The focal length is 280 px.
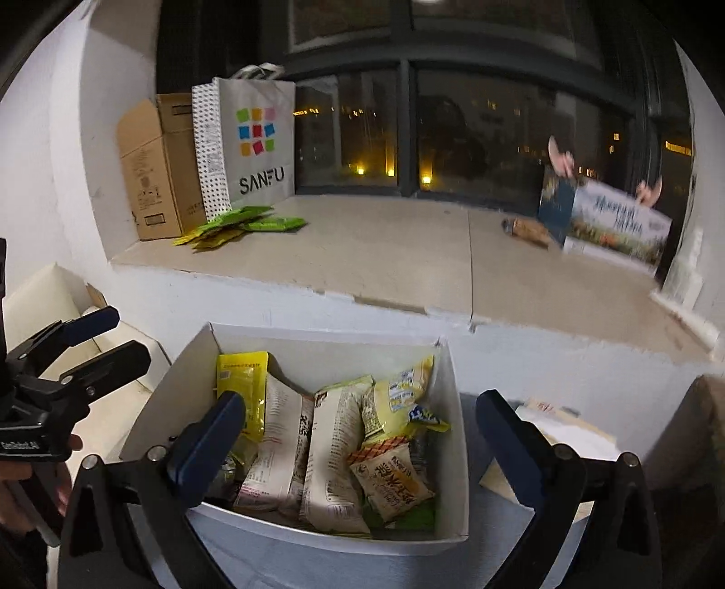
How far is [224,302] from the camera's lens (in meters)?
0.417

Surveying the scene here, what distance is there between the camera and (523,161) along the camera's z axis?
576mm

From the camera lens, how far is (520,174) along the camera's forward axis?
600mm

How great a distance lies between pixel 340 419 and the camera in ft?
0.865

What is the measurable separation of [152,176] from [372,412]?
737 mm

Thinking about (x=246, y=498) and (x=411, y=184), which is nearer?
(x=246, y=498)

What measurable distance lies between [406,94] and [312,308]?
0.648m

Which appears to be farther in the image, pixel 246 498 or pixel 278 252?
pixel 278 252

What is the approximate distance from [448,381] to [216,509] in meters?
0.220

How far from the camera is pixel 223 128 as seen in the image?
50.4cm

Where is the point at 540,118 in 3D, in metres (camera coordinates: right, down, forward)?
(0.491, -0.520, 0.484)

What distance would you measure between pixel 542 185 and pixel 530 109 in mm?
220

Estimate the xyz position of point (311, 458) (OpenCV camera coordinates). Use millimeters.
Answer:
(-42, 132, 227)

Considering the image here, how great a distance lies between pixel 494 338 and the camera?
0.952ft

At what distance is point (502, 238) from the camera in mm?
484

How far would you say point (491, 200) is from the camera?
2.215ft

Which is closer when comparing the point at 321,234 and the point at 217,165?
the point at 321,234

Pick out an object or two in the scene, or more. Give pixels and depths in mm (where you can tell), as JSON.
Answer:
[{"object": "ledge", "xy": [385, 244], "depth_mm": 460}, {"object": "cardboard box", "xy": [155, 173], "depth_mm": 493}, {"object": "white box", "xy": [454, 399], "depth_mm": 218}, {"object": "printed carton", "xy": [607, 222]}, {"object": "SANFU bag", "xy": [253, 141], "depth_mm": 610}, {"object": "brown packet", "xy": [527, 230], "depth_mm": 468}]
